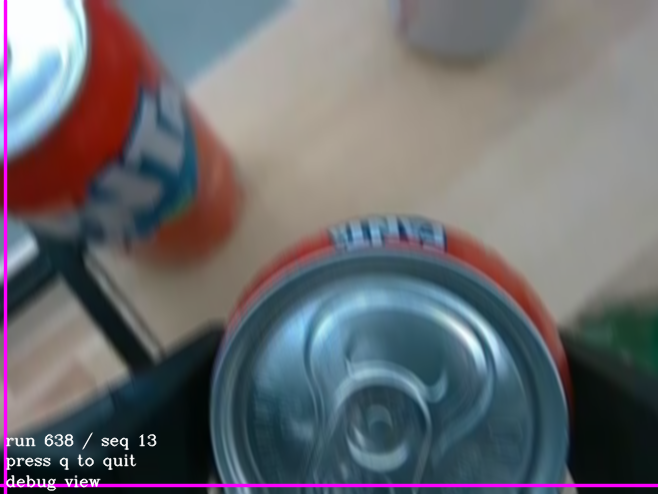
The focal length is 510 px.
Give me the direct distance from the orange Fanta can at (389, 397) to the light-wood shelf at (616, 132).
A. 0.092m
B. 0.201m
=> B. 0.201m
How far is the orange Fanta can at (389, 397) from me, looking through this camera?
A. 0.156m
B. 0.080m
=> B. 0.080m
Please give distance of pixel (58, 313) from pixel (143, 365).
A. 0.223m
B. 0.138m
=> A. 0.223m
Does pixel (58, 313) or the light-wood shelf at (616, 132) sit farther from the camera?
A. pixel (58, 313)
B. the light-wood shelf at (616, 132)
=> A. pixel (58, 313)
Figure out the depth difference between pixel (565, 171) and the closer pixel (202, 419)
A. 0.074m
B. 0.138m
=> B. 0.138m
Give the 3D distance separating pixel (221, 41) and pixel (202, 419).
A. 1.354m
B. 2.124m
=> A. 1.354m
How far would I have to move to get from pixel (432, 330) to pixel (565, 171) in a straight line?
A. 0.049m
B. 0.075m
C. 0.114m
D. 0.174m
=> D. 0.174m
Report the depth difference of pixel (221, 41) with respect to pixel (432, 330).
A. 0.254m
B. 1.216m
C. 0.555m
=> B. 1.216m
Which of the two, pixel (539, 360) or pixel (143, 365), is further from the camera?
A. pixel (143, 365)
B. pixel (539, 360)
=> A. pixel (143, 365)
